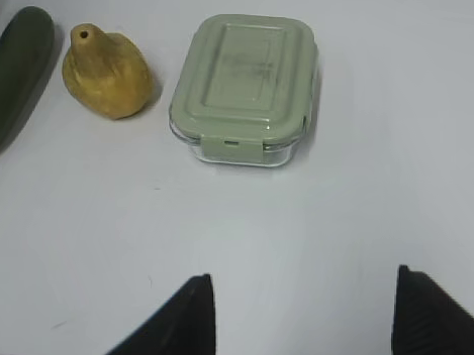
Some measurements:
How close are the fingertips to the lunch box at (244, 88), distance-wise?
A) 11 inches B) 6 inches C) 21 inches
A
